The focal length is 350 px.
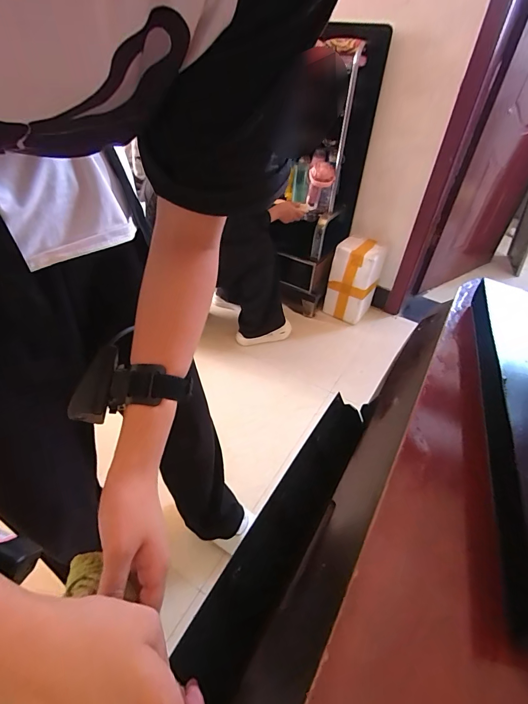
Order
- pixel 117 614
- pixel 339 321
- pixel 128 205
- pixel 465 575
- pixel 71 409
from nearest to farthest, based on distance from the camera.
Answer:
pixel 117 614, pixel 465 575, pixel 71 409, pixel 128 205, pixel 339 321

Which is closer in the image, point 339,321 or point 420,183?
point 420,183

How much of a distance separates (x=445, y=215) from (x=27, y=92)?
1853mm

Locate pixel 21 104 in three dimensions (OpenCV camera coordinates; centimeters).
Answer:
(-12.8, -13.1, 18.6)

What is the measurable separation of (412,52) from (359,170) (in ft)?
1.348

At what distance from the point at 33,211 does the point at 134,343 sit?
0.160 meters

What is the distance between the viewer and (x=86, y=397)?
311mm

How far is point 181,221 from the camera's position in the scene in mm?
318

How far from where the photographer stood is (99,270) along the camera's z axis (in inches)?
17.35

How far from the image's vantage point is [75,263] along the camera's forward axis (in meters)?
0.404

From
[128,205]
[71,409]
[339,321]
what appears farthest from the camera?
[339,321]

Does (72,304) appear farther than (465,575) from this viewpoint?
Yes

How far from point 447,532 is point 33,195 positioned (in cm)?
47.2

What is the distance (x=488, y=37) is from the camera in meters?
1.159

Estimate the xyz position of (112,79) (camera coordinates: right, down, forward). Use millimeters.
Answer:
(-81, -146, 188)

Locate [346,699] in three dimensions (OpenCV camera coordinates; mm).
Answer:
(43, 181, 183)

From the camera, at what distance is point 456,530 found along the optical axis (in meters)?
0.281

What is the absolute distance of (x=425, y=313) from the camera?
1.850 m

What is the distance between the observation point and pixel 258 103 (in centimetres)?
22.2

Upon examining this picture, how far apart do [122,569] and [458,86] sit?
1664mm

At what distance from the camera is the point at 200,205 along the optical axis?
11.03 inches

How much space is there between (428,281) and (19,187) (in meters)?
2.057

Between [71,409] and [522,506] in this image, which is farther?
[71,409]
